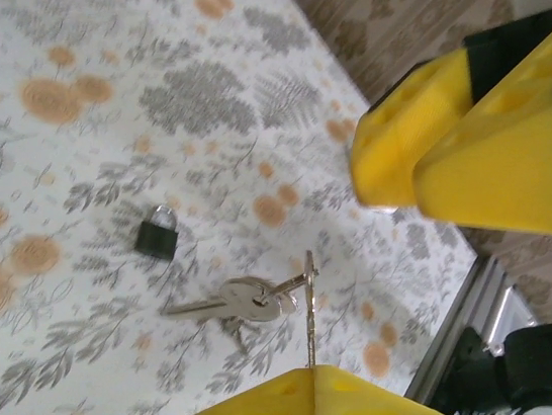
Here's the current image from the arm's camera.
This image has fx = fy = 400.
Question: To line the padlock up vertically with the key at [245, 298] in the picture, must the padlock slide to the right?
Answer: yes

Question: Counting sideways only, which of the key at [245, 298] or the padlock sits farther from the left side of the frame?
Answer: the key

